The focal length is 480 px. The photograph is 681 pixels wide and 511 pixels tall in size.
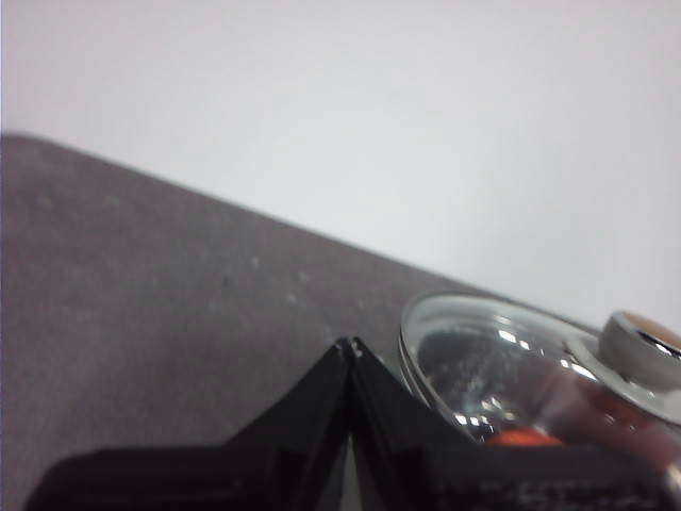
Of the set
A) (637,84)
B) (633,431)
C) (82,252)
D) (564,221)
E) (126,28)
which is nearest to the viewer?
(633,431)

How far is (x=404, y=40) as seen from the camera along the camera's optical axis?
2.312 ft

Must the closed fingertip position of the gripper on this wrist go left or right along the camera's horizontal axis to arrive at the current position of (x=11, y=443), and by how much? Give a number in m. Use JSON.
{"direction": "left", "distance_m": 0.187}

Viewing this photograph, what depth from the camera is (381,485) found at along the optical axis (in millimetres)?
84

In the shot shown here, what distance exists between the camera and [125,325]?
40.0cm

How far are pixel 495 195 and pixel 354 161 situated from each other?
248 mm

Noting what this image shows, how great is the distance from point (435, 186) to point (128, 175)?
47.9 cm

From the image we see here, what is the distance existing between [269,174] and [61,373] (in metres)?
0.495

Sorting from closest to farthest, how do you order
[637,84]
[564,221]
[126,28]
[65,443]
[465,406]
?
[65,443] → [465,406] → [126,28] → [637,84] → [564,221]

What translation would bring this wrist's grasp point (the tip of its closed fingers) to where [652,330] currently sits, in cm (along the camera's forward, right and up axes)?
(11.5, 15.5, -1.1)

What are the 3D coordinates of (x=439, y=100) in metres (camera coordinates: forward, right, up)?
(0.744, 0.140, 0.239)

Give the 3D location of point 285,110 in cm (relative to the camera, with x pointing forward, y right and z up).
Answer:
(73.3, -9.5, 22.1)

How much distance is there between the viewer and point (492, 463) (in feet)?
0.181

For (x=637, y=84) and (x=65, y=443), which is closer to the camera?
(x=65, y=443)

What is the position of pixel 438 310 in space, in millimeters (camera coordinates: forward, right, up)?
(327, 61, -37)

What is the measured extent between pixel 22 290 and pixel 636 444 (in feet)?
1.438

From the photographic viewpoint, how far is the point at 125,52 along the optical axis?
67.9 cm

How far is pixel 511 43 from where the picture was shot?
28.30 inches

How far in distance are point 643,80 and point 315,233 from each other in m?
0.571

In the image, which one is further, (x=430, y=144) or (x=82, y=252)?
(x=430, y=144)

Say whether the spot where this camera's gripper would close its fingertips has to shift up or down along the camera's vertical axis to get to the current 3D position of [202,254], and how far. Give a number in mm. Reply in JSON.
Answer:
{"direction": "up", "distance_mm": 28}

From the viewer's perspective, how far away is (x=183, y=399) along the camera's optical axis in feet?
1.151

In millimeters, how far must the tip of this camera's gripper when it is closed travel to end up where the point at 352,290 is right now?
525

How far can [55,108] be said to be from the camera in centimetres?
69.7

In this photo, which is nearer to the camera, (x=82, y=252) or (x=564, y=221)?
(x=82, y=252)

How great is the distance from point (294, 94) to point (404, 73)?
0.168 m

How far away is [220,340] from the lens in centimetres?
43.4
